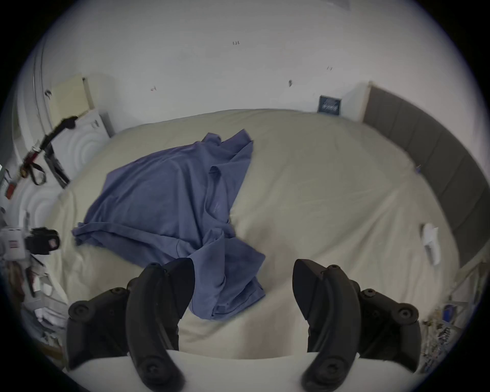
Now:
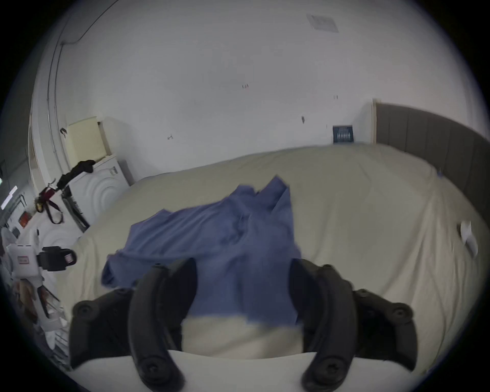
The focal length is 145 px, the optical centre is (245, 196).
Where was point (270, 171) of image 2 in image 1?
[242, 125]
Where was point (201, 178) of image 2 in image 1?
[177, 129]
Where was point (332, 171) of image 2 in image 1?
[303, 135]
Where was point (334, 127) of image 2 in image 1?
[321, 97]
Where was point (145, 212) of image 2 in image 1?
[121, 162]
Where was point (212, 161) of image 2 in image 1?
[192, 114]
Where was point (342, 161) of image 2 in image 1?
[318, 129]
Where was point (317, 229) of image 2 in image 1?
[267, 182]
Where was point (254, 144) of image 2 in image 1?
[235, 101]
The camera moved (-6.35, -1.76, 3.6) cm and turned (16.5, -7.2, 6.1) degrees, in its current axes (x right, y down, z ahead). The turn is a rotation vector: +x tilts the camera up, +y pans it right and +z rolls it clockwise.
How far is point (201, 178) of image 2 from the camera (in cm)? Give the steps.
In image 1: (177, 129)
Lens distortion: too large to triangulate
Estimated depth ≈ 73.9 cm
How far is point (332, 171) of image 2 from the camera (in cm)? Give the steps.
In image 1: (303, 135)
Lens distortion: too large to triangulate
Estimated depth ≈ 49.6 cm
